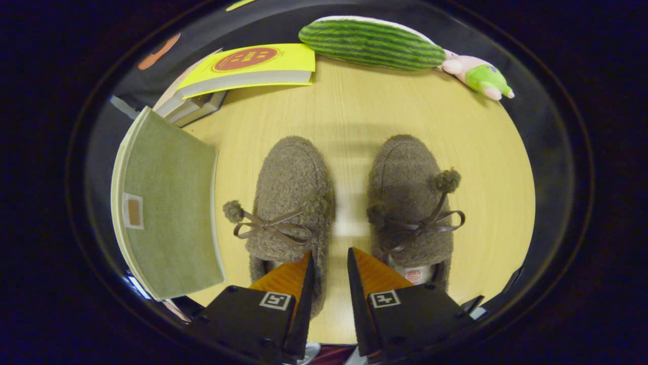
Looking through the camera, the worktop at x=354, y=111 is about 22.9 cm away.
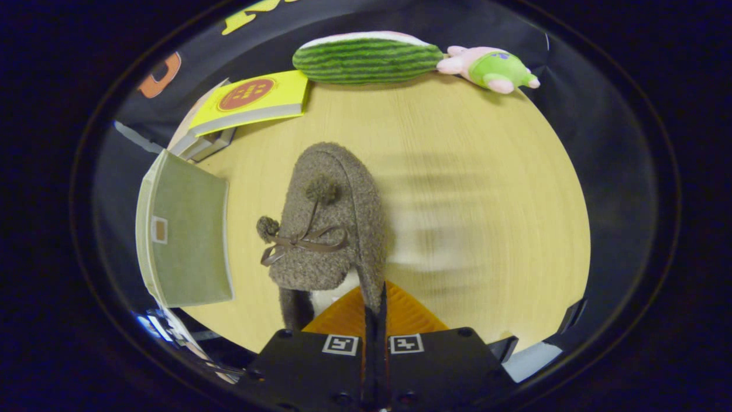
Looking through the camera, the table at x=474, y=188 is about 22.9 cm away.
